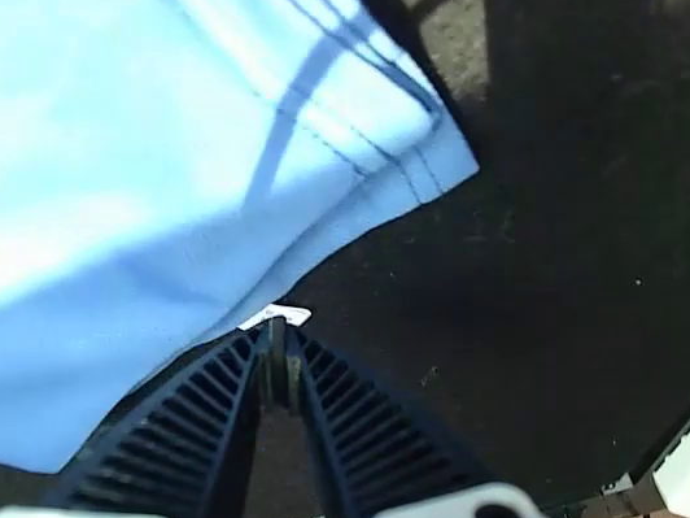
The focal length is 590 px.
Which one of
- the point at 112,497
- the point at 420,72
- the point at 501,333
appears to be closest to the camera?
the point at 112,497

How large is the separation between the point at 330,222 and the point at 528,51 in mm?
61

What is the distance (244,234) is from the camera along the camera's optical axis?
15.1 cm

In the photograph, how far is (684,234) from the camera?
0.163 meters

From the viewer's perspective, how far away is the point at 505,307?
18.0 centimetres

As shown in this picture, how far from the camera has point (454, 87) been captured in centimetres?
13.5

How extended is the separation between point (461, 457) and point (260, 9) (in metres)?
0.091

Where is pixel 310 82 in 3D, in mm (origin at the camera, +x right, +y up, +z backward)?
(-7, 38, -127)

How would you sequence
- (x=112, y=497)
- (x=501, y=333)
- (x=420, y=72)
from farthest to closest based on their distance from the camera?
(x=501, y=333)
(x=420, y=72)
(x=112, y=497)

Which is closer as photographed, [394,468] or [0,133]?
[394,468]

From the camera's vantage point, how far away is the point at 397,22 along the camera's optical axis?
12.5 cm

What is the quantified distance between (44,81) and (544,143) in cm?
11.5

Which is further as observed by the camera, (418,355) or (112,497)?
(418,355)

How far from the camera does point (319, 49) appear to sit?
12.2 cm

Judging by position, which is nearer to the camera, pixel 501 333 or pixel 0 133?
pixel 0 133

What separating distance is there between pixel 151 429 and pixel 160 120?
2.74 inches

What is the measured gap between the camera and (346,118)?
132 mm

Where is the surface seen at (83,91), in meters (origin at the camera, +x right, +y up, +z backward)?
(-0.057, 0.036, -0.127)

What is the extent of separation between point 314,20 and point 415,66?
0.93 inches

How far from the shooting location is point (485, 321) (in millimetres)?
184

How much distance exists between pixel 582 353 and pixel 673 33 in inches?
4.11

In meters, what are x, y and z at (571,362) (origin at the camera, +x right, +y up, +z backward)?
(0.075, -0.034, -0.198)

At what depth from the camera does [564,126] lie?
0.142m
